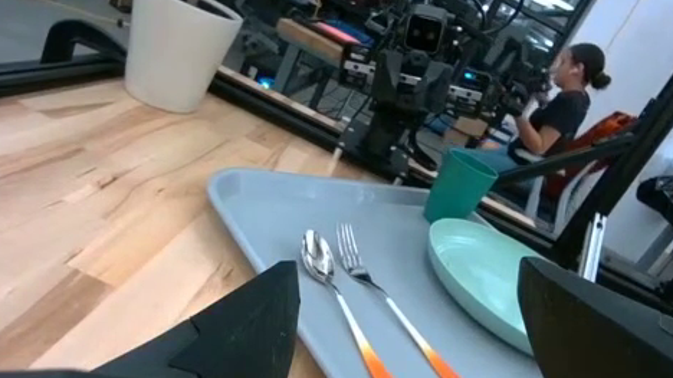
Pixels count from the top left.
| farther of the spot at pixel (x=318, y=280) and the spot at pixel (x=278, y=316) | The spot at pixel (x=318, y=280) |
| estimated depth of the spot at pixel (x=140, y=342) | 0.292 meters |
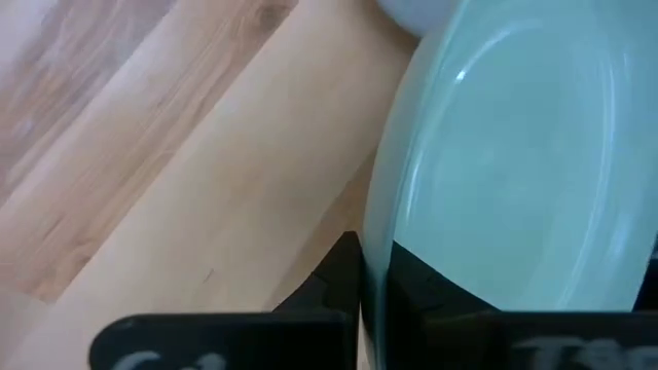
| farther of the spot at pixel (x=234, y=27) and the spot at pixel (x=411, y=302) | The spot at pixel (x=234, y=27) |
| estimated depth of the spot at pixel (x=53, y=49) | 0.151 meters |
